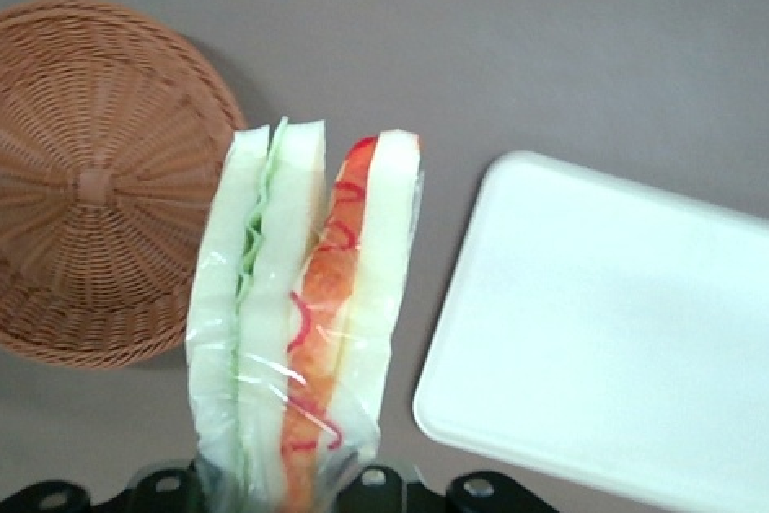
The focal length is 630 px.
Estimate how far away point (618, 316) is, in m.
0.55
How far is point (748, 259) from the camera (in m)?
0.54
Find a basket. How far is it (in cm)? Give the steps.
Pixel: (62, 139)
Opposite edges: (6, 348), (106, 3)
Size in pixels = √((106 − 6)² + (348 − 3)²) = 359 px
Actual size ≈ 29.0 cm
Depth = focal length × actual size / size in pixels = 630 × 29.0 / 359 = 50.9 cm
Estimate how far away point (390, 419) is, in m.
0.57
